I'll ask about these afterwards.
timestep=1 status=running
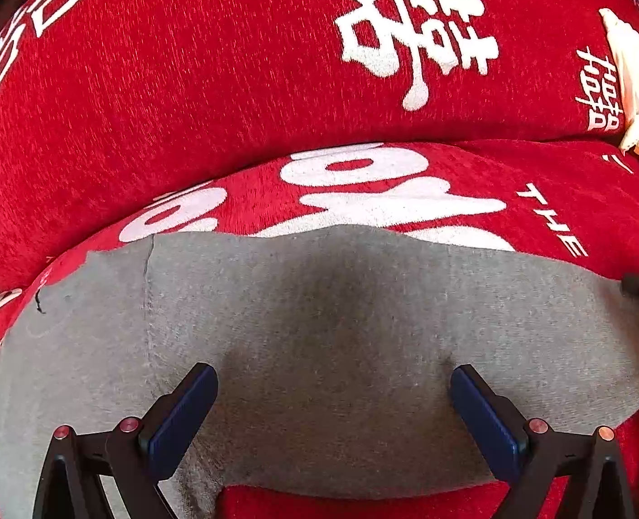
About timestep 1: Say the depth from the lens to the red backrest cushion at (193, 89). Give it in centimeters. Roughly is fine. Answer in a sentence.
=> The image puts the red backrest cushion at (193, 89) at a depth of 19 centimetres.
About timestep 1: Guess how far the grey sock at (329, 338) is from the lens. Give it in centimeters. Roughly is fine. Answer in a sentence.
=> Relative to the camera, the grey sock at (329, 338) sits at a depth of 13 centimetres.
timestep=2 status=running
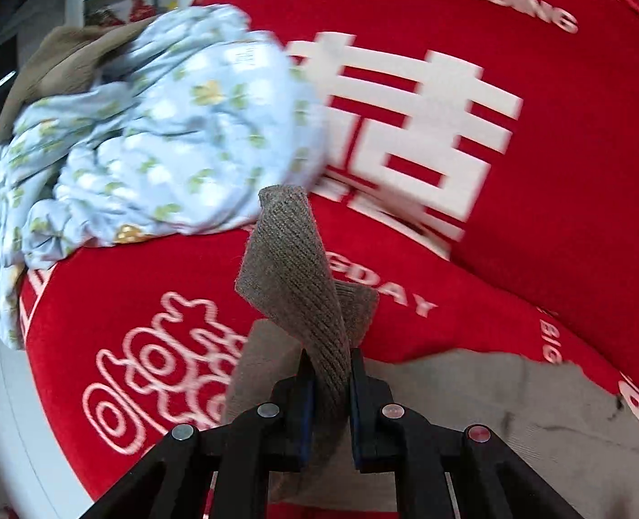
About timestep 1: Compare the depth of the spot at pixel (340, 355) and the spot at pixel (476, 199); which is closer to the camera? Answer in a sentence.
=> Checking the spot at pixel (340, 355) against the spot at pixel (476, 199), the one with less depth is the spot at pixel (340, 355).
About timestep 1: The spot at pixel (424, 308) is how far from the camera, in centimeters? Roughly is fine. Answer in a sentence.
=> The image puts the spot at pixel (424, 308) at a depth of 13 centimetres.
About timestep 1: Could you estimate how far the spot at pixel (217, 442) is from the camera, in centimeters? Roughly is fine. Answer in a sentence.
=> In camera coordinates, the spot at pixel (217, 442) has a depth of 10 centimetres.
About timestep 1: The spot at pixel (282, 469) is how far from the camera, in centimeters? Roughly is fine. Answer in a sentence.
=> Looking through the camera, the spot at pixel (282, 469) is about 9 centimetres away.
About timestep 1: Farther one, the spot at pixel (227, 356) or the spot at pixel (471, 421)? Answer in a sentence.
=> Of the spot at pixel (227, 356) and the spot at pixel (471, 421), the one sitting further away is the spot at pixel (227, 356).
